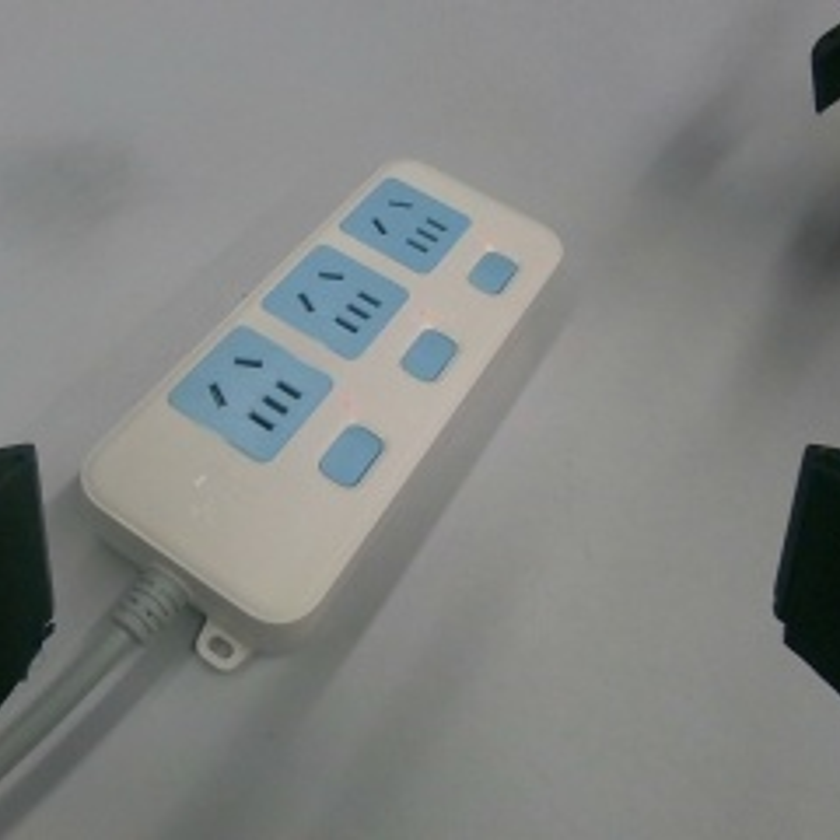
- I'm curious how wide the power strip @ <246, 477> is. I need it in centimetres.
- roughly 7.4 centimetres
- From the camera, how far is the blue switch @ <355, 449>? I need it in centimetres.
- roughly 20.4 centimetres
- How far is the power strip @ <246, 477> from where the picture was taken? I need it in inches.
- roughly 7.7 inches
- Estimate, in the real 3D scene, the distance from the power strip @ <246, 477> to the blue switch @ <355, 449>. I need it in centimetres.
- roughly 3.0 centimetres
